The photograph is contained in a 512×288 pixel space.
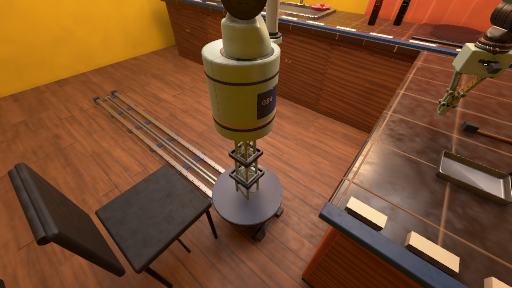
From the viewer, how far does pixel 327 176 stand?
5.920 feet

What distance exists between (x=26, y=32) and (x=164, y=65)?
5.489ft

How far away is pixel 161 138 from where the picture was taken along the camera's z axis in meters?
2.112

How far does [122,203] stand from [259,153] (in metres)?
0.783

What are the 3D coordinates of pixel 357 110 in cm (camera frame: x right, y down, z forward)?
(109.2, -36.1, 214.9)

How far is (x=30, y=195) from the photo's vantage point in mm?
616

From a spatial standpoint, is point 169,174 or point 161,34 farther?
point 161,34

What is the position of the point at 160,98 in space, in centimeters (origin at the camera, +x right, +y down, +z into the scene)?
(-130.4, -62.1, 272.6)

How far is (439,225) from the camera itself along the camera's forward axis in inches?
21.86

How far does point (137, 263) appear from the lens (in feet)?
2.846

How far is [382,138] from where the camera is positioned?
2.658 ft

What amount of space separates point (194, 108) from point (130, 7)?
95.73 inches

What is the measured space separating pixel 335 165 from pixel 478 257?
141.6 cm

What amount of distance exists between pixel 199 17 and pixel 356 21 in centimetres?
211.0

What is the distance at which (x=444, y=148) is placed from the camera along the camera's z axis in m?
0.771

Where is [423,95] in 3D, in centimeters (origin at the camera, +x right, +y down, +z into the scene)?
(88.2, -25.5, 105.2)

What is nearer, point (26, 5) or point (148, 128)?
point (148, 128)

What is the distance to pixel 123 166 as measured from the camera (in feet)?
6.150

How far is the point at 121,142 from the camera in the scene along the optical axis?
2.106m

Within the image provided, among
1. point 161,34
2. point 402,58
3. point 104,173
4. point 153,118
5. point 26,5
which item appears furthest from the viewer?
point 161,34

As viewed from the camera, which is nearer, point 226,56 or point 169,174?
point 226,56

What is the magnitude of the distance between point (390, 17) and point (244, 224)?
262.6 centimetres

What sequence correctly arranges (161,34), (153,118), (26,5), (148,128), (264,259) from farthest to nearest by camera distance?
(161,34), (26,5), (153,118), (148,128), (264,259)
